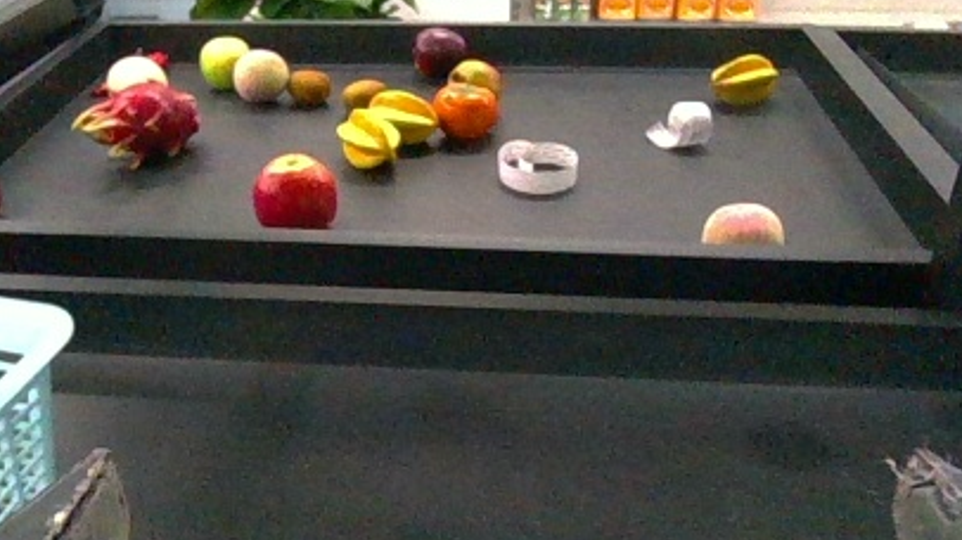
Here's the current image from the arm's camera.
Q1. To have a horizontal scan of the image reach the dragon fruit seen at <140, 121> only after the tape roll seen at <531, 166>, should it begin at the right or left edge?
A1. right

Q2. Suppose someone pokes the red apple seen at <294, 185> so it slides right in the picture; does it go away from the centre or toward the centre of the frame?
A2. toward the centre

Q3. From the camera's view, is the claim 'the dragon fruit seen at <140, 121> is not left of the red apple' mistaken?
A3. yes

